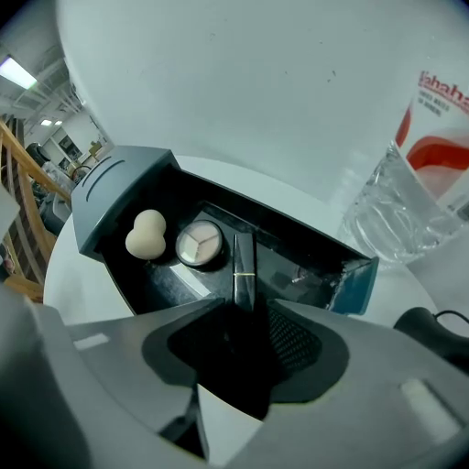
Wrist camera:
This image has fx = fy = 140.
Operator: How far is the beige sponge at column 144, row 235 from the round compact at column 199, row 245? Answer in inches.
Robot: 2.2 inches
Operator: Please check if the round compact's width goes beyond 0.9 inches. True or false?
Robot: True
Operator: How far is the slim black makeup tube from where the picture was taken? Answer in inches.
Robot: 4.5 inches
